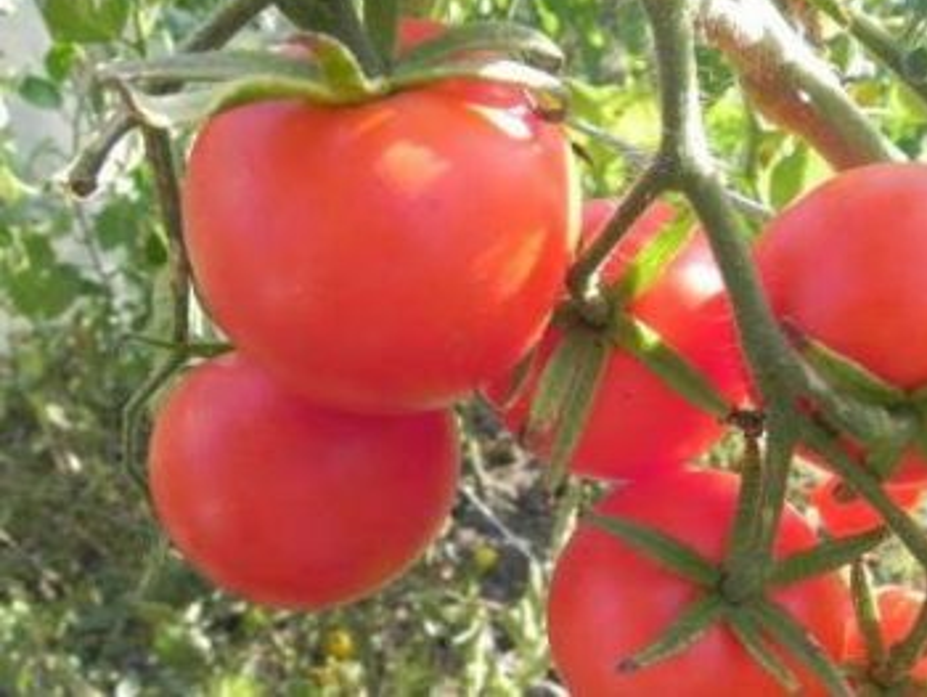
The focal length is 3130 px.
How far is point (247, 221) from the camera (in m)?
0.466
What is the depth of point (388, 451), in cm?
52.6
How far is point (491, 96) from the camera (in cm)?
47.9
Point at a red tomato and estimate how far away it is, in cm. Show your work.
Pixel: (382, 242)
Opposite edges: (186, 239), (573, 242)
Apparent size = sqrt((573 - 186)^2 + (242 - 239)^2) = 387 px
Real size ≈ 5.8 cm
Depth = focal length * real size / apparent size = 3130 * 5.8 / 387 = 46.9 cm
